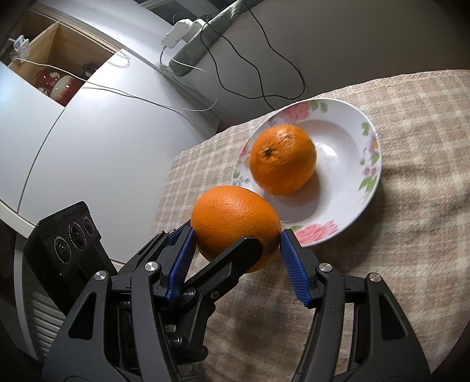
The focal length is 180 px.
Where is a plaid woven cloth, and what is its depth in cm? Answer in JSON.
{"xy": [266, 315], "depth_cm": 15.0}
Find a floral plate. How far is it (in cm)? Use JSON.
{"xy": [343, 183], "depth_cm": 15.3}
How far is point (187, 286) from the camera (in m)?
0.083
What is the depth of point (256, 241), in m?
0.097
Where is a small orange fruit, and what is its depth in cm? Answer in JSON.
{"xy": [226, 214], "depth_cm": 11.1}
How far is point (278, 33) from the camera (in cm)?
33.9
